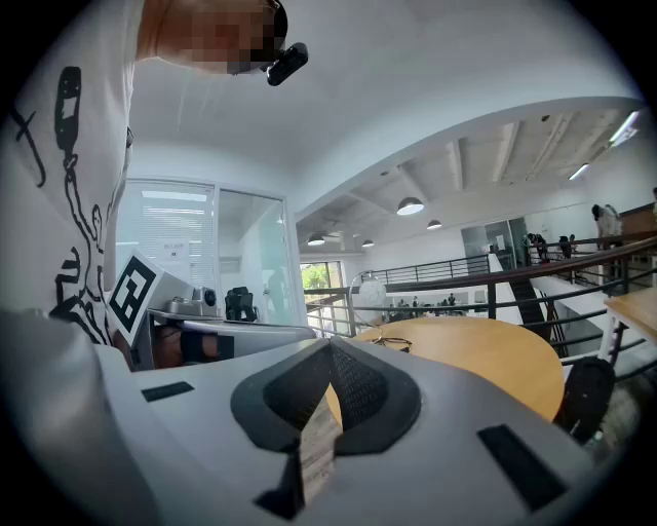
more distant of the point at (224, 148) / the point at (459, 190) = point at (459, 190)
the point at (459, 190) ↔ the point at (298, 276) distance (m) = 6.30
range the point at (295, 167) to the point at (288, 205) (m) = 0.77
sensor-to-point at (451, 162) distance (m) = 3.16
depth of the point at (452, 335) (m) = 0.66
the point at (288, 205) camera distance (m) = 2.19
